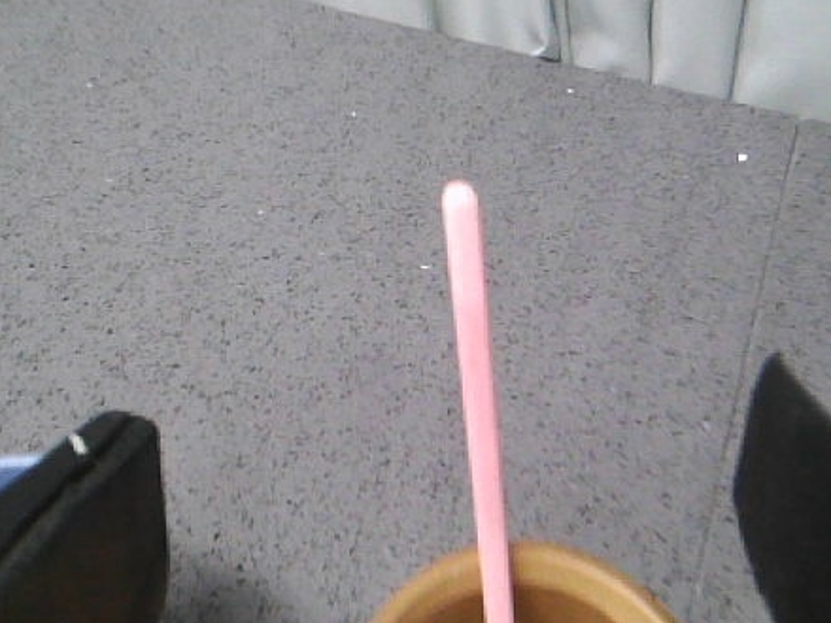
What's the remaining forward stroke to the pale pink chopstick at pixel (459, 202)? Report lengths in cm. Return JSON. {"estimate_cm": 8.6}
